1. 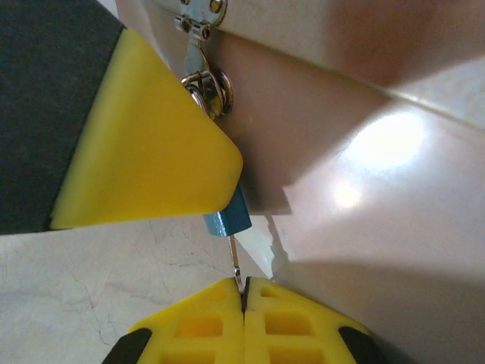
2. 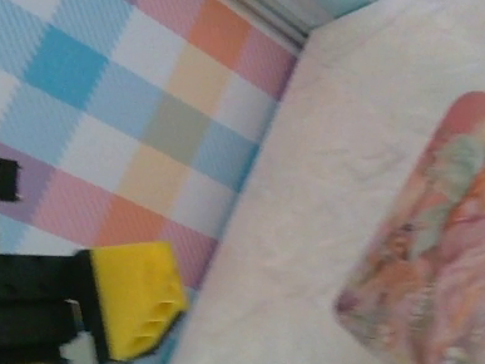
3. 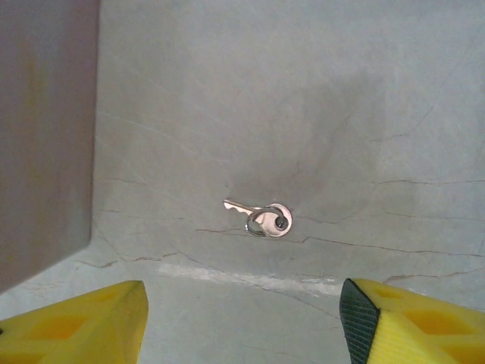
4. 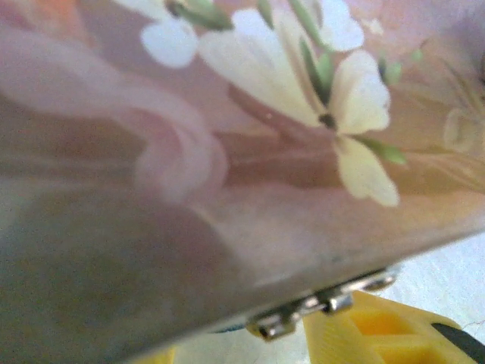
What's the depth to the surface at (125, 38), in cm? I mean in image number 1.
approx. 5.1 centimetres
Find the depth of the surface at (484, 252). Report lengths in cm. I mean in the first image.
approx. 3.6 centimetres
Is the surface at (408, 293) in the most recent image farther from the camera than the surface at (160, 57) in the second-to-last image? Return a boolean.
true
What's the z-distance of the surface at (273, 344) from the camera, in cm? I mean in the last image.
approx. 10.9 centimetres
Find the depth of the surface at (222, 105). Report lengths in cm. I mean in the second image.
approx. 82.0 centimetres
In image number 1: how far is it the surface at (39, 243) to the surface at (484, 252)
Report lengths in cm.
approx. 34.6 centimetres
